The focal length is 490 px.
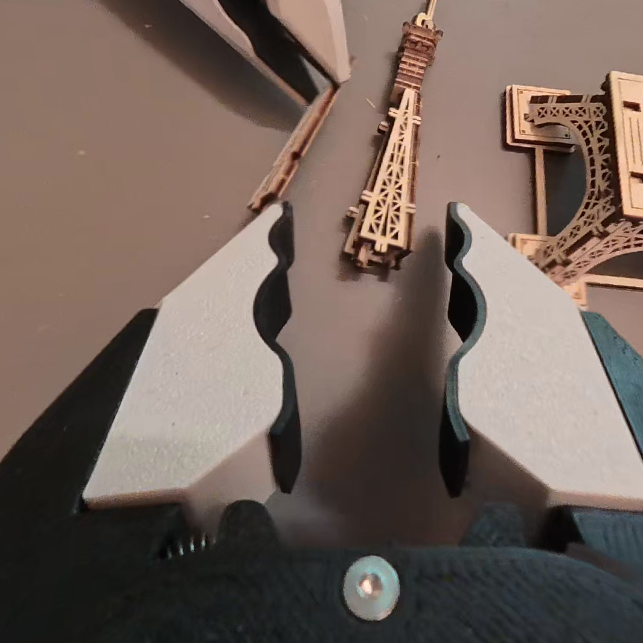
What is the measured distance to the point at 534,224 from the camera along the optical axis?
15.9cm

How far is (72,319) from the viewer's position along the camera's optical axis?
0.511 ft

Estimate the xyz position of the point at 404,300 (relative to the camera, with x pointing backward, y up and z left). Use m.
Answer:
(-0.155, 0.009, -0.027)

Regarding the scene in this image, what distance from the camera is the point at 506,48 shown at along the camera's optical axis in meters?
0.171

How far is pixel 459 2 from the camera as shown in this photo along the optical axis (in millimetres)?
174

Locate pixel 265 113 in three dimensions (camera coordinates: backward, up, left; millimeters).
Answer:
(-167, 76, 19)

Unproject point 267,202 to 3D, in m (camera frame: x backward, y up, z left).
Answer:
(-0.153, 0.040, 0.016)

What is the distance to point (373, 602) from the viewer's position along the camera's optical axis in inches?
2.30

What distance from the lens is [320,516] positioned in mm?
146

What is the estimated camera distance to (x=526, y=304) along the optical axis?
90 mm

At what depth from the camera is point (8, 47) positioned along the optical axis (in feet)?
0.563

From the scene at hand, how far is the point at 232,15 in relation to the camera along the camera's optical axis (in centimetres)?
13.9

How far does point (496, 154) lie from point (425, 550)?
0.147 metres
